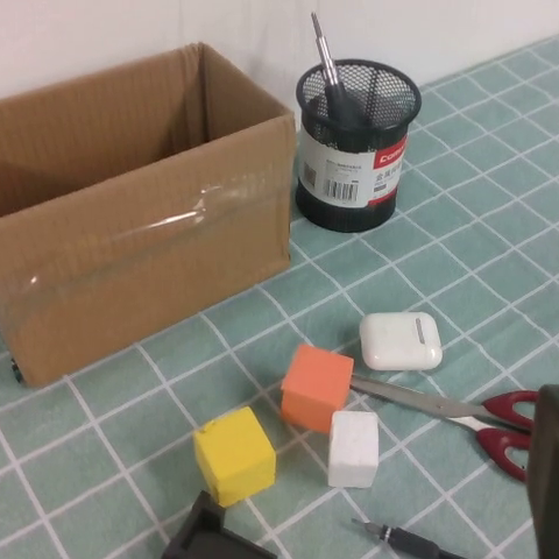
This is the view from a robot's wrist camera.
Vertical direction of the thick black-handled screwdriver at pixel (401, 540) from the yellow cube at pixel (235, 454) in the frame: down
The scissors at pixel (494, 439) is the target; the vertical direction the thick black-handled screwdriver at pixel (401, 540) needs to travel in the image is up.
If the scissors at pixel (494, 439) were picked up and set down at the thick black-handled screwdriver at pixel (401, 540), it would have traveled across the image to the left.
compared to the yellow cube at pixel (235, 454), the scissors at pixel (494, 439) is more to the right in this shot.
